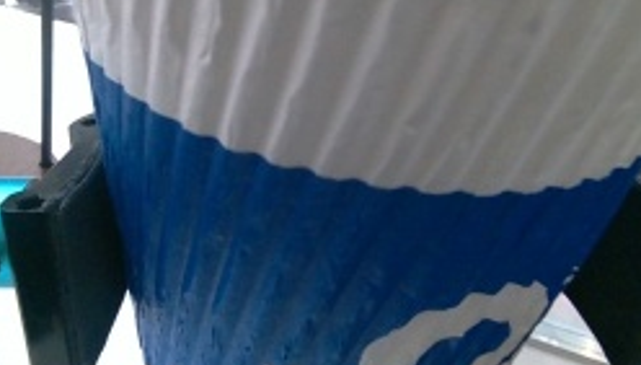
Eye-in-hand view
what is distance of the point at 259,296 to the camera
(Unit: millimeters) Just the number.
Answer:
66
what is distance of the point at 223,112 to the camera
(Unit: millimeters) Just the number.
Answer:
53
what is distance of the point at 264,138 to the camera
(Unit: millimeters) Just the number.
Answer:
53
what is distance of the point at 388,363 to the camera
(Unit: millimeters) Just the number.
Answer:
70
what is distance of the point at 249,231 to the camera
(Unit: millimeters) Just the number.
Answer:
61
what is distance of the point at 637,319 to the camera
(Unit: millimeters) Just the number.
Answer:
92
